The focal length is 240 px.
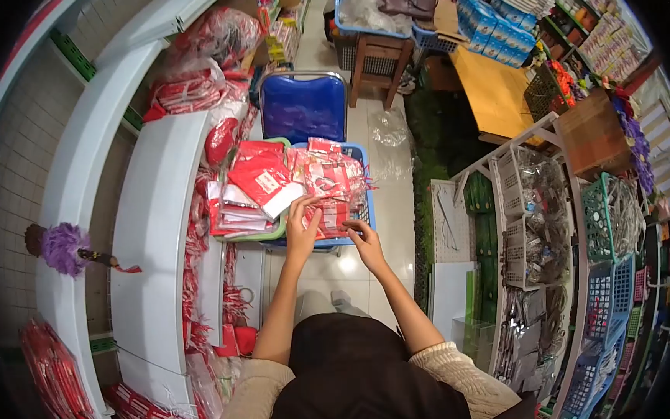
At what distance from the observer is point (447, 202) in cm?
142.5

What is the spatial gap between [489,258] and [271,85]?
1.49m

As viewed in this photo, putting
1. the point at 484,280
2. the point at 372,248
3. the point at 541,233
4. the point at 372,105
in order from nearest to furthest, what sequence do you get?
the point at 372,248 → the point at 541,233 → the point at 484,280 → the point at 372,105

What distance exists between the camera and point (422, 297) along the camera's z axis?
1304 mm

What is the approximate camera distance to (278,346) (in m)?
0.38

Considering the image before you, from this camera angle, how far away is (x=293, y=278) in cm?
43.5

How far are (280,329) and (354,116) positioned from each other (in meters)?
1.62

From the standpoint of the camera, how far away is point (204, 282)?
870mm

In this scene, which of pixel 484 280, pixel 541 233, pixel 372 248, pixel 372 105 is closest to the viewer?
pixel 372 248

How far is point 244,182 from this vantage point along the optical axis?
0.77m

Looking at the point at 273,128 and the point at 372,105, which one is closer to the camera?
the point at 273,128

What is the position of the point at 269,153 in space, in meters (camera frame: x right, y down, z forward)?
(-0.251, -0.215, 0.859)

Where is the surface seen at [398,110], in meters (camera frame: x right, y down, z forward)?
(0.483, -0.758, 1.648)

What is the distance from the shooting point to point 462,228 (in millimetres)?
1382

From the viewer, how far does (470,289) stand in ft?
4.04

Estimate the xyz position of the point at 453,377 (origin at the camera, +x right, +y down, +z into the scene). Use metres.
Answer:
(0.180, 0.250, 0.254)

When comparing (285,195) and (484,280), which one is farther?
(484,280)

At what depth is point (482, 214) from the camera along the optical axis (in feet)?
4.13

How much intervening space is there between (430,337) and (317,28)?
2515mm

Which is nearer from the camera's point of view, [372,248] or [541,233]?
[372,248]

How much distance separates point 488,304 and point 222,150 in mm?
1666

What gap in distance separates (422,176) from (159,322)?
5.250 ft

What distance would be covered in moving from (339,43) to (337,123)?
27.40 inches
